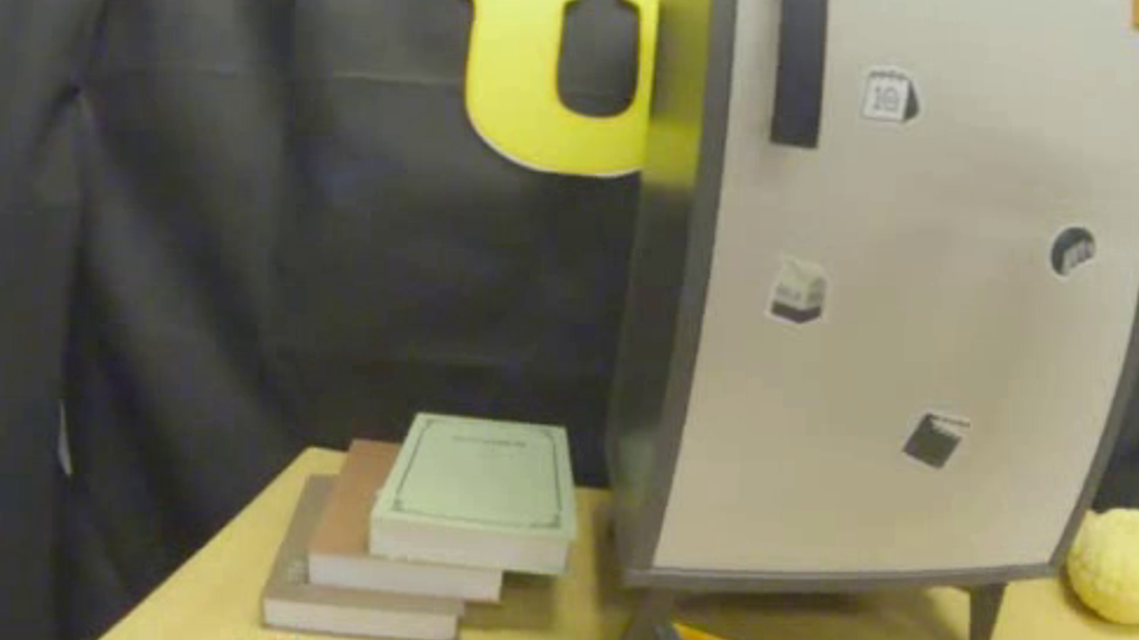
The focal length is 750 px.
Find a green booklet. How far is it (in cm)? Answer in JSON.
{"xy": [476, 498], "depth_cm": 67.0}
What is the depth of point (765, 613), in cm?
64.4
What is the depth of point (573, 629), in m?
0.622
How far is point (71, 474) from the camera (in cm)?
99.8
